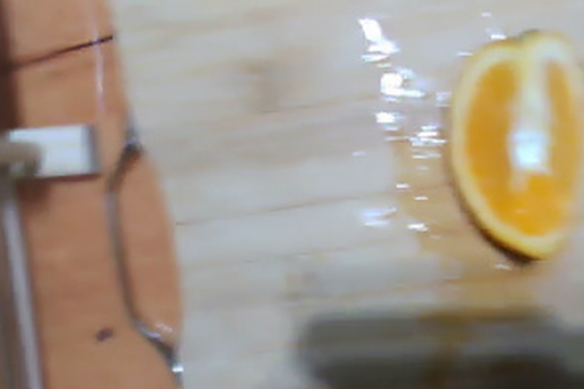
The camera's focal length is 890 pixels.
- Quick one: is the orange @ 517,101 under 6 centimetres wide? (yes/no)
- Yes.
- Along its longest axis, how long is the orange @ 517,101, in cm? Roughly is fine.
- Approximately 8 centimetres.
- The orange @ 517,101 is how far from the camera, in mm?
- Approximately 310 millimetres.
